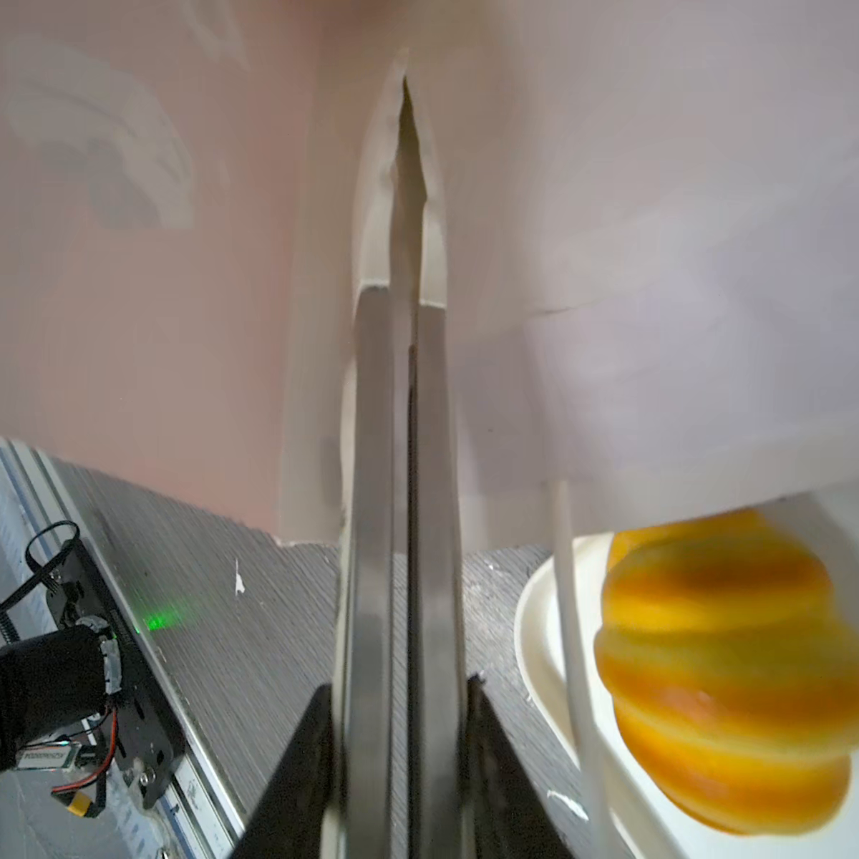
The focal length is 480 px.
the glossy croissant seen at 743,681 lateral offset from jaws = 8.5 cm right
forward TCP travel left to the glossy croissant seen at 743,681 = 1.6 cm
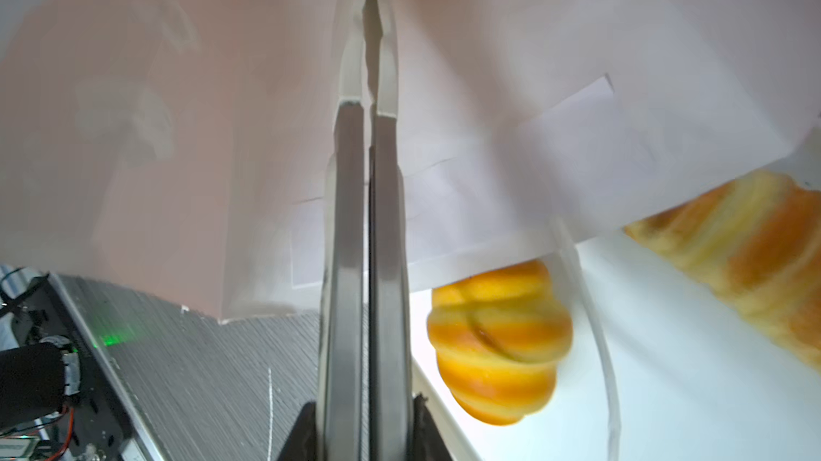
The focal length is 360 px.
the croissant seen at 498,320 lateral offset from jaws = 6.1 cm right
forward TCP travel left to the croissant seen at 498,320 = 6.2 cm
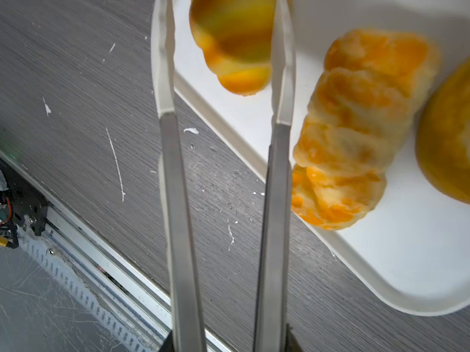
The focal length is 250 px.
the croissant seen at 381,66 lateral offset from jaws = 8.1 cm right
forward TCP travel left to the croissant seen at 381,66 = 8.5 cm
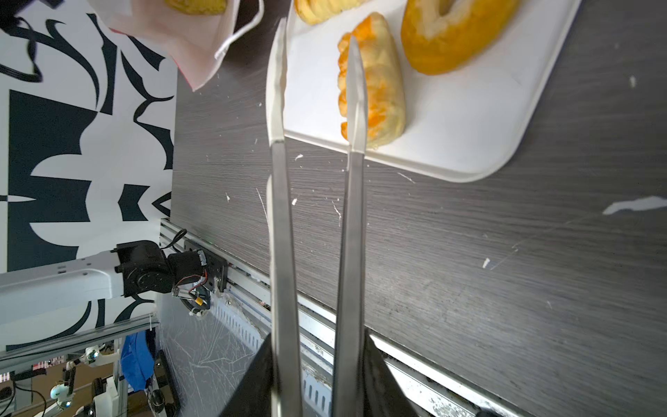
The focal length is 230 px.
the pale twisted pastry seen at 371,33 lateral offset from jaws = 5.2 cm right
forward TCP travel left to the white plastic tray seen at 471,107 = 14.9 cm
